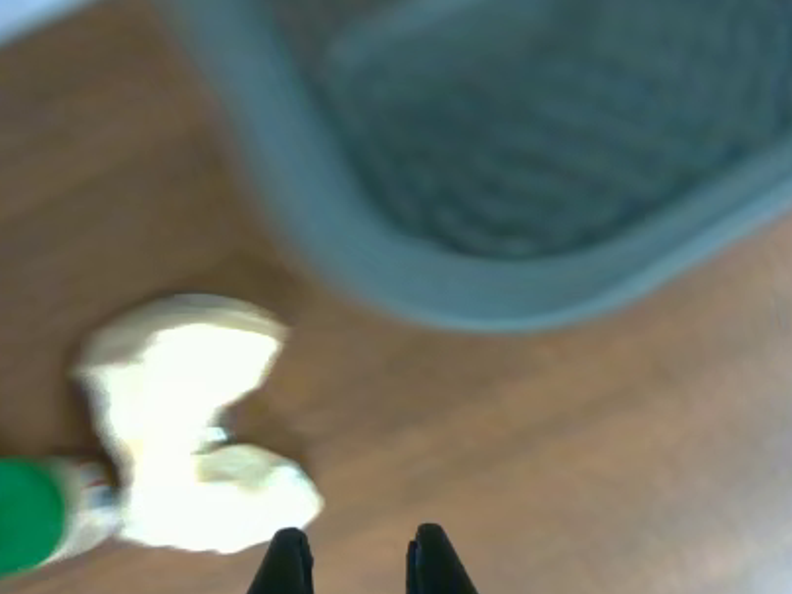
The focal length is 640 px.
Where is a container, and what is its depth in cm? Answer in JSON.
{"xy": [30, 510], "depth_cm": 36.2}
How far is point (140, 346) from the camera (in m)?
0.388
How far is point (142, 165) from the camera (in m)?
0.483
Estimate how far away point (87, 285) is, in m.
0.472
